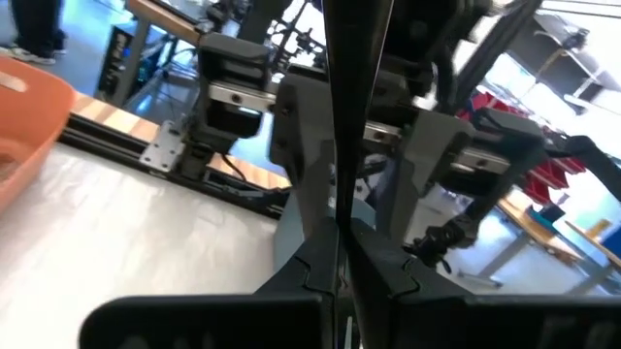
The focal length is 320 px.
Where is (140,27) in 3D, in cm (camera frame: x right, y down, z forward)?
(-88.9, -77.3, 159.8)

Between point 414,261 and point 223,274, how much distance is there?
0.455 metres

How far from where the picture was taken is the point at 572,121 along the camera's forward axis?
12.449 feet

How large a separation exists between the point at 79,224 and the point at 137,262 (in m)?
0.092

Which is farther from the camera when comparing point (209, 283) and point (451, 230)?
point (451, 230)

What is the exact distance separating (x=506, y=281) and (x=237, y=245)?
3308mm

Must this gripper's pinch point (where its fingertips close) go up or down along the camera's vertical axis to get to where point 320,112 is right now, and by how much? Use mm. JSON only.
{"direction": "up", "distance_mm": 52}

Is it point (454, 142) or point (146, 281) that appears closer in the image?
point (454, 142)

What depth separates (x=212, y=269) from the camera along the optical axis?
475mm

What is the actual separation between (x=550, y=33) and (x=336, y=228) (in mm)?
4775

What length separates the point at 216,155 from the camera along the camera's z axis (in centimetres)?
68.5

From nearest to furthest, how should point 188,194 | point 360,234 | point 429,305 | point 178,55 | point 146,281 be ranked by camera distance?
point 429,305, point 360,234, point 146,281, point 188,194, point 178,55

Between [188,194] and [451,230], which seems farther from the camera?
[451,230]

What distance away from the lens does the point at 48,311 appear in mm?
317

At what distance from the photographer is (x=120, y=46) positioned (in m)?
2.048

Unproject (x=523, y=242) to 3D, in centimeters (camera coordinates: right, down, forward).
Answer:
(207.9, 64.2, 307.8)

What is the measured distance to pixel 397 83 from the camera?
0.566 ft

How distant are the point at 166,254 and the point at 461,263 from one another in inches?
120.90

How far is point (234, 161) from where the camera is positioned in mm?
710

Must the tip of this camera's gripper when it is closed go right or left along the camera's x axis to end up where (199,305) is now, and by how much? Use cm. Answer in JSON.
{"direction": "left", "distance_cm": 2.3}

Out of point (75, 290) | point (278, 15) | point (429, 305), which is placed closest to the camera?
point (429, 305)

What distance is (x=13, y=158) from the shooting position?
1.387ft

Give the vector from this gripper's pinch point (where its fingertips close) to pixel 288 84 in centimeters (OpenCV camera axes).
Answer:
(-2.2, -6.6, 4.8)

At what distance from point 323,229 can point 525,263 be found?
3.743 metres

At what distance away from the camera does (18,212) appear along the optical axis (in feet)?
1.255

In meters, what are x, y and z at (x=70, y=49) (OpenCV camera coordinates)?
(-1.920, -1.013, 2.455)

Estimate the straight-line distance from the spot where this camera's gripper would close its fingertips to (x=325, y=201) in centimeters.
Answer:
3.8
